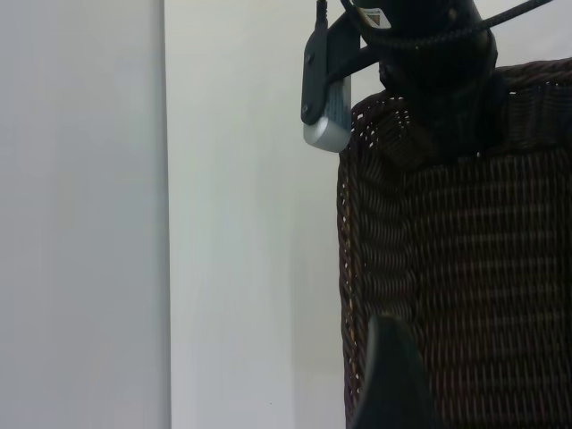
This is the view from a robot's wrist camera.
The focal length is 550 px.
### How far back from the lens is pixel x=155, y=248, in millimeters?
562

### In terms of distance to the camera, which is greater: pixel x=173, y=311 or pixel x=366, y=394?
pixel x=173, y=311

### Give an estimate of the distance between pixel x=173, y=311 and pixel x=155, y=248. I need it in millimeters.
68

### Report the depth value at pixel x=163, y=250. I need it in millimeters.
567

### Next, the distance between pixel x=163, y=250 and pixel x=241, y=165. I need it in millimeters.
124

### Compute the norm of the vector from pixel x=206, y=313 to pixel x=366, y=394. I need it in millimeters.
457

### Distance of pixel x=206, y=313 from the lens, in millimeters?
534

